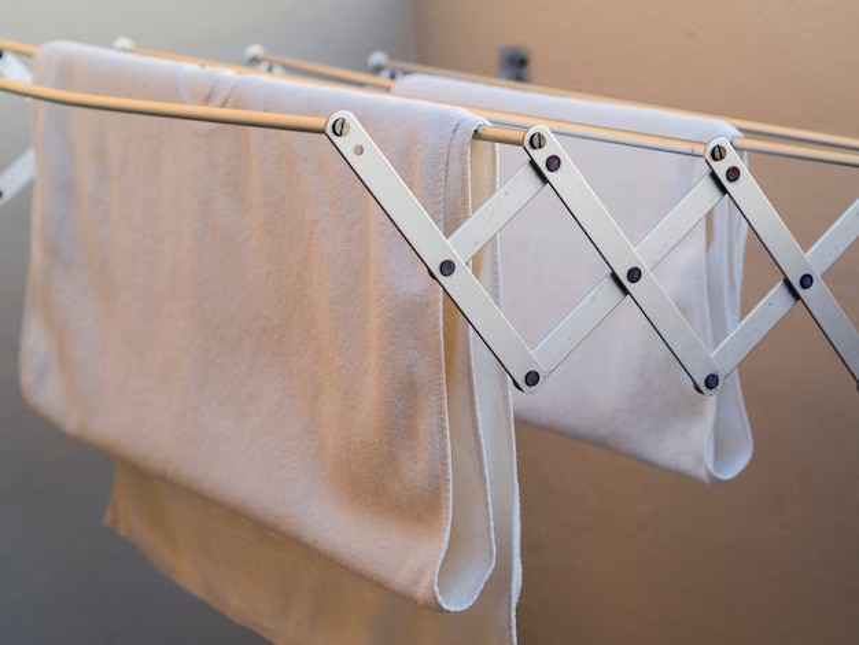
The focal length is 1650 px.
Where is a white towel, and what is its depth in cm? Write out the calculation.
Pixel: (260, 314)
Opposite edges: (37, 55), (486, 578)
Size in the image = √((486 - 37)² + (578 - 55)²) = 689 px
Real size ≈ 51.0 cm
Depth = focal length · real size / size in the image = 1650 · 51.0 / 689 = 122.1 cm
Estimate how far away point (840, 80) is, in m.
1.469
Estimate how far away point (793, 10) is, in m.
1.498
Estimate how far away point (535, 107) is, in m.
1.283
